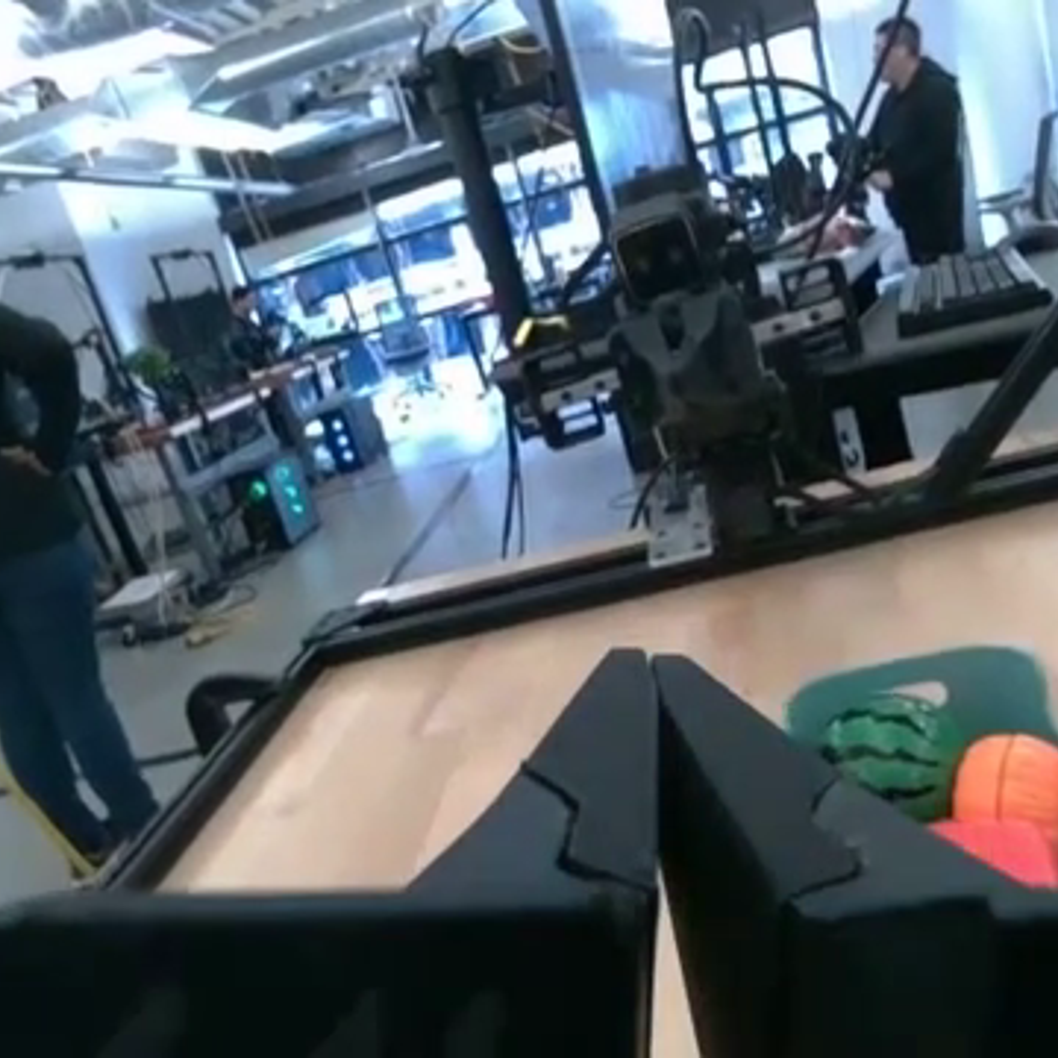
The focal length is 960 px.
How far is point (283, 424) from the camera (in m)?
4.91
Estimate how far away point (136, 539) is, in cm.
456.0
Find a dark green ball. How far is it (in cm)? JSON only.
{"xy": [894, 747], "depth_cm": 35.5}
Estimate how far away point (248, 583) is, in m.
4.53
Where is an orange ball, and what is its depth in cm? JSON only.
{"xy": [1018, 780], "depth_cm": 32.5}
